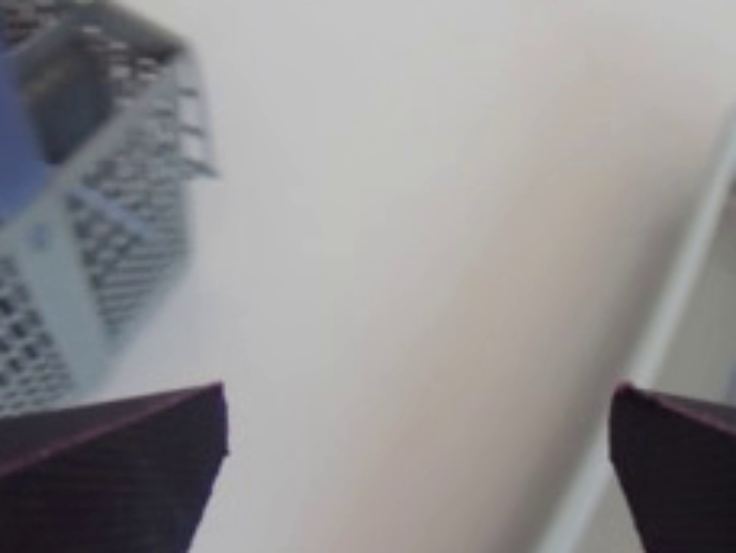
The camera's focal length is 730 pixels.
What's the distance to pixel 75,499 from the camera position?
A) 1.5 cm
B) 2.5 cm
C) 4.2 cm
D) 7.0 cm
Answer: D
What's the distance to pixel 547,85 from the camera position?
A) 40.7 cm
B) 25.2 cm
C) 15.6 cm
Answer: A
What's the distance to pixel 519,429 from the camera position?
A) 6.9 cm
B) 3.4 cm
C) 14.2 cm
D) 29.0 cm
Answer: D
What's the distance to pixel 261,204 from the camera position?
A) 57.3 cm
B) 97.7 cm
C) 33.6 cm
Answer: C
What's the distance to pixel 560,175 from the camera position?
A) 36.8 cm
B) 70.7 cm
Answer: A
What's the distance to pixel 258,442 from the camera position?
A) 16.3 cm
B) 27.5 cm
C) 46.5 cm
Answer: B
